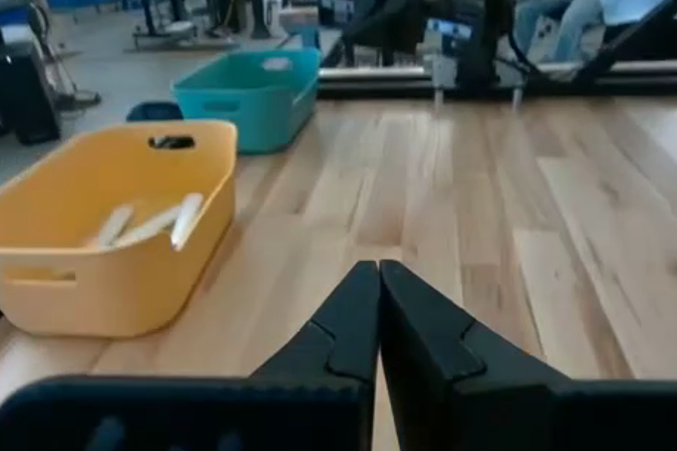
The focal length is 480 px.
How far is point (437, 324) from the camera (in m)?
0.073
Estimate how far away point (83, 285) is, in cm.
26.3
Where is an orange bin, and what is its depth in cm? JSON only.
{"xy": [71, 289], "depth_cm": 26.8}
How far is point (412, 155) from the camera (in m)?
0.533
